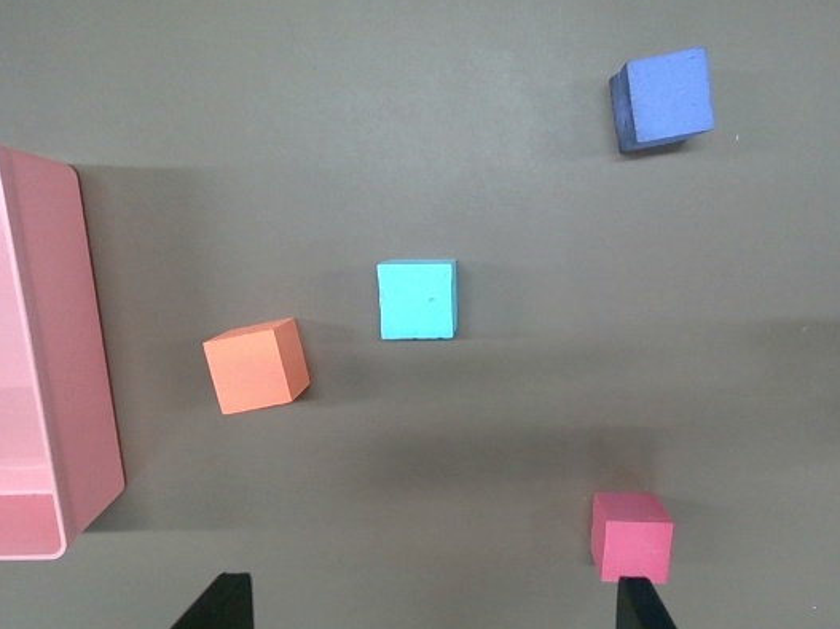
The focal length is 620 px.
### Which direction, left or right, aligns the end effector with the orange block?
Left

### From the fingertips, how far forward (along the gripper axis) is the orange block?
About 33.6 centimetres

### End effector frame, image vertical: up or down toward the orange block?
Up

